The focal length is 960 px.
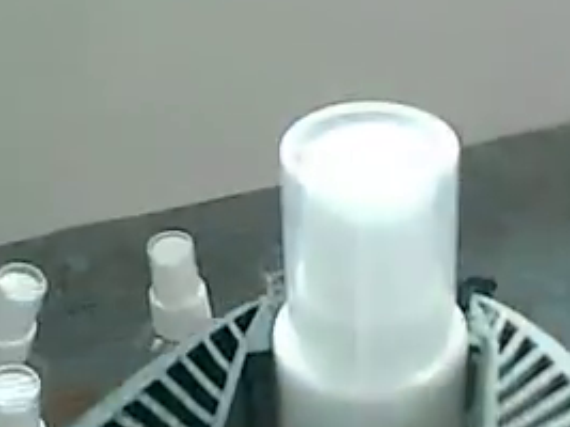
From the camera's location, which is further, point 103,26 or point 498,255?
point 498,255

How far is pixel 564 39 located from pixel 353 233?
60.8 cm

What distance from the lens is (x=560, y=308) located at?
56.1 cm

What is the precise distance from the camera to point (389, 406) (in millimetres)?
118

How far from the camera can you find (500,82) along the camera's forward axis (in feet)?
2.20

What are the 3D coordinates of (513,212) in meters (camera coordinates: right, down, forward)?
(0.152, -0.001, 0.634)

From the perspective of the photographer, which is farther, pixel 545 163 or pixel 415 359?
pixel 545 163

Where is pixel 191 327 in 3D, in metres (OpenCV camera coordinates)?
(-0.036, 0.044, 0.375)

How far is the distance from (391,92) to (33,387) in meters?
0.38

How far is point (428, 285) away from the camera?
0.11m

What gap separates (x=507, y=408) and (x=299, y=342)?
0.03 m

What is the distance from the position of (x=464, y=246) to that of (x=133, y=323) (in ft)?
0.69

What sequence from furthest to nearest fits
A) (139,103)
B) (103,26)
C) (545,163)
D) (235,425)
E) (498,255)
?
1. (545,163)
2. (498,255)
3. (139,103)
4. (103,26)
5. (235,425)

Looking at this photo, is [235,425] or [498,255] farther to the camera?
[498,255]

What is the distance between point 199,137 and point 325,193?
484 mm

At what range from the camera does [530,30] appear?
65.3 cm

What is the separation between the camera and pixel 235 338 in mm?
125

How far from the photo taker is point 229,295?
552mm

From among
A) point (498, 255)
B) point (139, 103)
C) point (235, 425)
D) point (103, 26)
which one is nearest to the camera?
point (235, 425)

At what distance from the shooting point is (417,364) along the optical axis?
0.12 metres

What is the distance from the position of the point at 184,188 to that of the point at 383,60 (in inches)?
5.93

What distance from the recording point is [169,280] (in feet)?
1.19

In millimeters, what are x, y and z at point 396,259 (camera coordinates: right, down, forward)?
(13, 5, 110)
